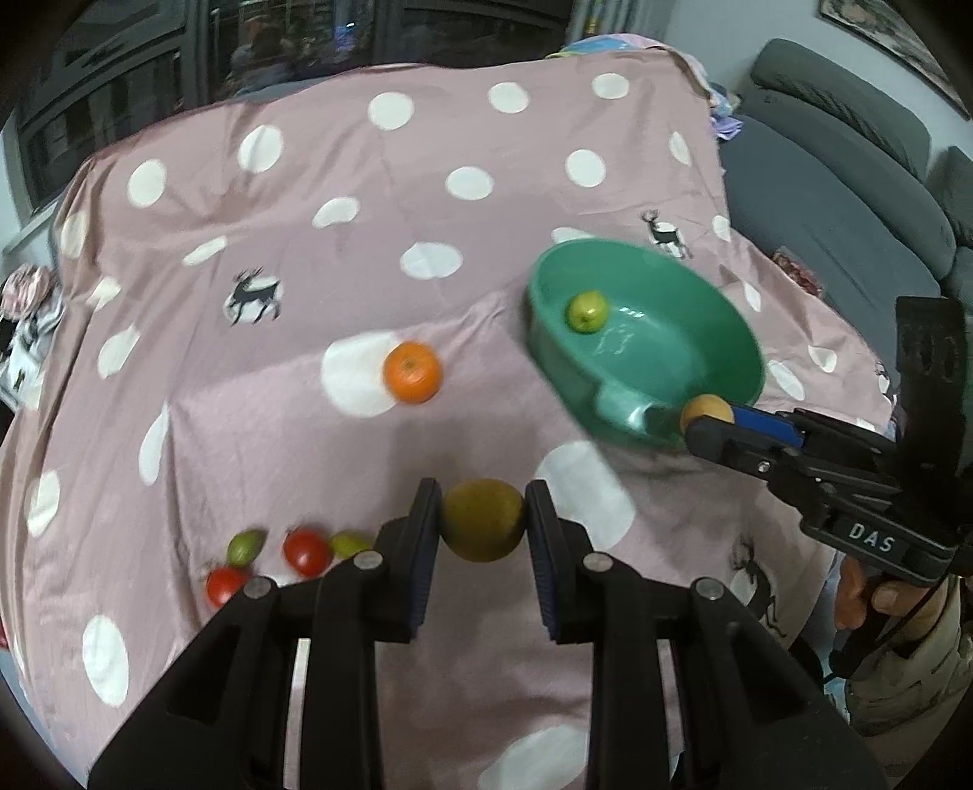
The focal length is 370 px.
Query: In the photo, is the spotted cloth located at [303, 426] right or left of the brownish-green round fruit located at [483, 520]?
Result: Left.
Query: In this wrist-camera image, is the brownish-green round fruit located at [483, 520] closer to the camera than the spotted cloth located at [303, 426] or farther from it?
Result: Closer.
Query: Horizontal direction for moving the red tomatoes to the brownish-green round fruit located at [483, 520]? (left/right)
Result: Right.
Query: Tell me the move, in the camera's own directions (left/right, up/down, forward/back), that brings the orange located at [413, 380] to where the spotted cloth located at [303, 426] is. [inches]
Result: Left 3.3 inches, then down 1.3 inches, then back 0.3 inches.
